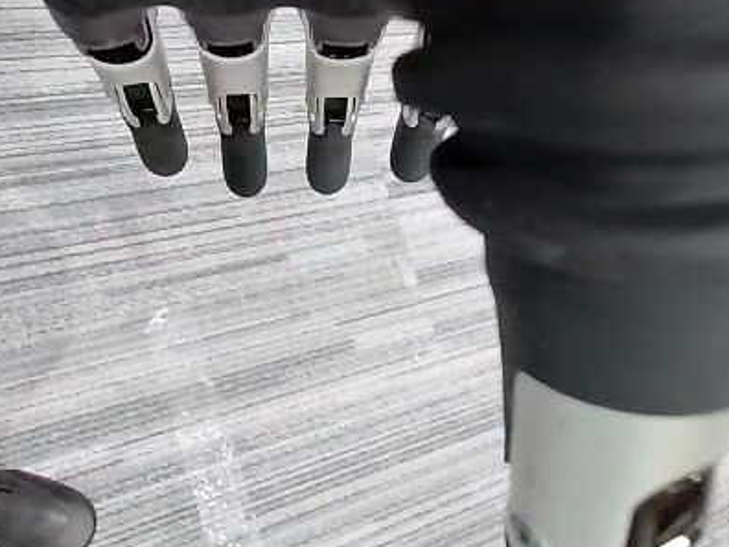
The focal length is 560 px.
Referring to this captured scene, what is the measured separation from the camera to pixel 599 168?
6.1cm

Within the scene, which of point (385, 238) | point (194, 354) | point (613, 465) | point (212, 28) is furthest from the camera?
point (385, 238)

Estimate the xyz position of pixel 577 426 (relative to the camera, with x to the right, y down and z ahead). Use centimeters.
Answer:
(2.9, 2.1, 7.9)

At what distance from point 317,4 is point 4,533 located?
50.3cm

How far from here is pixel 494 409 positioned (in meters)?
0.690

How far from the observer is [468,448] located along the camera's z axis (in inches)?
26.14

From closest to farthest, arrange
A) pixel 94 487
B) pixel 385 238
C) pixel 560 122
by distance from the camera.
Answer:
pixel 560 122, pixel 94 487, pixel 385 238

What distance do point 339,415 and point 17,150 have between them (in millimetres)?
436

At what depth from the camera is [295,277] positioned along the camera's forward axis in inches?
24.88

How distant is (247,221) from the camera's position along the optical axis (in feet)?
2.051

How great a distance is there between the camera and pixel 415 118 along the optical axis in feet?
0.595

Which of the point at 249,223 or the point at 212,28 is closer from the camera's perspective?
the point at 212,28

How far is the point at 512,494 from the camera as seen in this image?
9.4 cm

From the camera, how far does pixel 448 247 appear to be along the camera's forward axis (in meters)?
0.725

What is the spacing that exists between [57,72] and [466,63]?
642 millimetres

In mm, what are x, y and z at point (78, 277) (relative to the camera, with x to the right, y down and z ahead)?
(-290, 3, 536)

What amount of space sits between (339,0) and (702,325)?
0.208 feet

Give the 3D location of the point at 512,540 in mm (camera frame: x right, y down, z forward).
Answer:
(26, 46, 97)

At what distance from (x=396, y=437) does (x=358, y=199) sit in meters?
0.287

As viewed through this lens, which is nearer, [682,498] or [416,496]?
[682,498]

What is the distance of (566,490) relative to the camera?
84mm

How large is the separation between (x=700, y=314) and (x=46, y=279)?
579mm
